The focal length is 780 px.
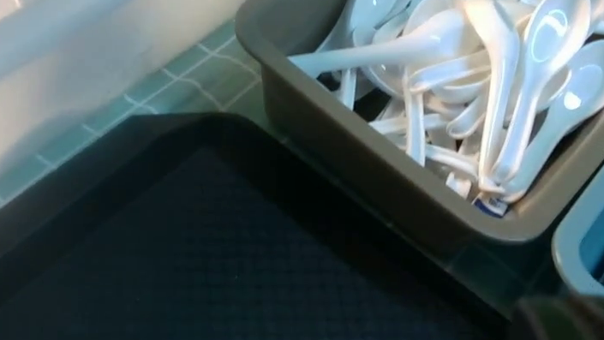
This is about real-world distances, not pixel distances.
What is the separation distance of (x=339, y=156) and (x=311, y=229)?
5.3cm

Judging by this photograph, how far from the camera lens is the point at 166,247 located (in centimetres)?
48.5

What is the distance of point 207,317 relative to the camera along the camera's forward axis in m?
0.464

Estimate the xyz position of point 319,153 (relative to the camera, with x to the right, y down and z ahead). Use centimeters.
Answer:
(1.2, -1.1, 52.5)

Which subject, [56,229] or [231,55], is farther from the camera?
[231,55]

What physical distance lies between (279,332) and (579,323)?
1.239 feet

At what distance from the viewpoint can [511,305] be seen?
514 mm

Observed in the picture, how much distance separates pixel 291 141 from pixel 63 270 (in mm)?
179

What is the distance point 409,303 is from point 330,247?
2.43 inches

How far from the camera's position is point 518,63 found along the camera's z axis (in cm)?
52.5

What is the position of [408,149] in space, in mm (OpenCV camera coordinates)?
(67, -13, 494)

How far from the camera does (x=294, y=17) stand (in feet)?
1.738

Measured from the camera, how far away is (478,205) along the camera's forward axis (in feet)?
1.622

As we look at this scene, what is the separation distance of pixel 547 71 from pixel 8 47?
348 millimetres

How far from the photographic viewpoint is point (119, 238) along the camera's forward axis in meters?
0.481

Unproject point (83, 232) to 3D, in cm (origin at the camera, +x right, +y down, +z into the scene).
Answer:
(-13.4, 3.8, 47.4)

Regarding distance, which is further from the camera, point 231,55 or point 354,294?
point 231,55

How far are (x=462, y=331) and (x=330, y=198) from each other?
0.393 ft

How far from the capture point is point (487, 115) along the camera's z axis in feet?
1.667

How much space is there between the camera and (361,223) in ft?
1.700
